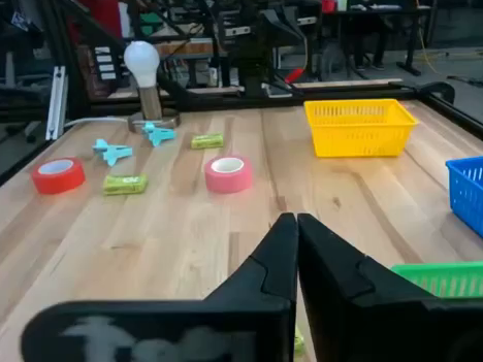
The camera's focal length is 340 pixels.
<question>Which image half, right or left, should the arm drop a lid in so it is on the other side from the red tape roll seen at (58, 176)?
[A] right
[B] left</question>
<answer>[A] right</answer>
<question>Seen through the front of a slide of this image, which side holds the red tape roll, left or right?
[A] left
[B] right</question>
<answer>[A] left</answer>
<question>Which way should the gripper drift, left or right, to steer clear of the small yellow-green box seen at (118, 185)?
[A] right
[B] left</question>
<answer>[A] right</answer>
